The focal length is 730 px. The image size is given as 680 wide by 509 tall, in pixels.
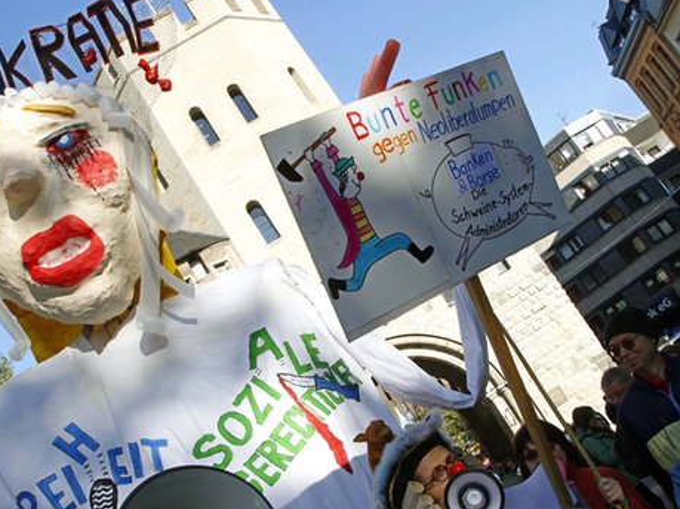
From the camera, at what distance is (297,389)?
2759mm

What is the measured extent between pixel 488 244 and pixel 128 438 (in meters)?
1.49

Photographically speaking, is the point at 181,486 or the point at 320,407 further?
the point at 320,407

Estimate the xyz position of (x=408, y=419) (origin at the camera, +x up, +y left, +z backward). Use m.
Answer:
(-0.74, -0.31, -3.28)

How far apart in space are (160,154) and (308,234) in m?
13.7

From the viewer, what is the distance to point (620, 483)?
2784 millimetres

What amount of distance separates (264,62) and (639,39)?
2639 centimetres

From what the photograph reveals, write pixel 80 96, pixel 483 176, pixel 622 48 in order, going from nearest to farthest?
1. pixel 483 176
2. pixel 80 96
3. pixel 622 48

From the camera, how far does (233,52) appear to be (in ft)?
51.6

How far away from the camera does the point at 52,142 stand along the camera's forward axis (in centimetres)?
293

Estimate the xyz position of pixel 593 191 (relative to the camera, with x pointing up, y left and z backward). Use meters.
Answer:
(3.75, -15.05, -43.36)

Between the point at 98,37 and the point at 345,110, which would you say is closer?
the point at 345,110

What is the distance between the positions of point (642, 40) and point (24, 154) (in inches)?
1484

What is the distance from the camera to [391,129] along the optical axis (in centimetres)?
256

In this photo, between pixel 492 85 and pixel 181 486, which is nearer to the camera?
pixel 181 486

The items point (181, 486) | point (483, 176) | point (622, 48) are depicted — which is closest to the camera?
point (181, 486)

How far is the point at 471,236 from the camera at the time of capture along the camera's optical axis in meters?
2.54

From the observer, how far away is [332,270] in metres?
2.41

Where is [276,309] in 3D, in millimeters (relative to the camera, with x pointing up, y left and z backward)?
(-223, 257, -2920)

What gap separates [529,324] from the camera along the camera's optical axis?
1440 centimetres

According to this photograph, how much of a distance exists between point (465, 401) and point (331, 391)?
0.51 meters

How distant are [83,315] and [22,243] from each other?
373 mm

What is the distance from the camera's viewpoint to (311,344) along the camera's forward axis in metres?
2.88
